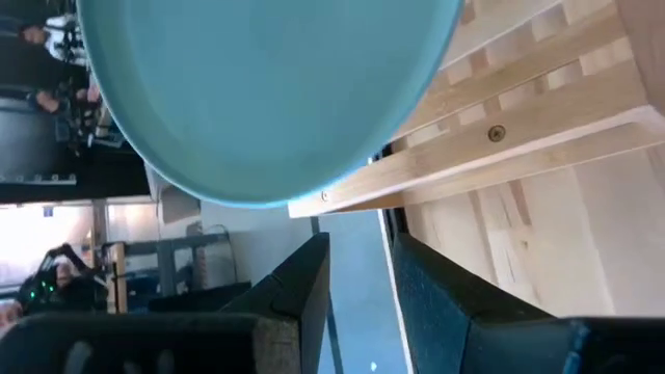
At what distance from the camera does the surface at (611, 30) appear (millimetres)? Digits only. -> 131
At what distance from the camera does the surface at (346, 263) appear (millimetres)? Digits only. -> 1755
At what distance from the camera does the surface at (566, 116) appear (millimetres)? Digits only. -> 143
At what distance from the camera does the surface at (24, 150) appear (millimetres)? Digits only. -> 3484
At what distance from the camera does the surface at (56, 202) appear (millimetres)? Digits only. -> 3771
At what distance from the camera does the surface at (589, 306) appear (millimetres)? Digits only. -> 276
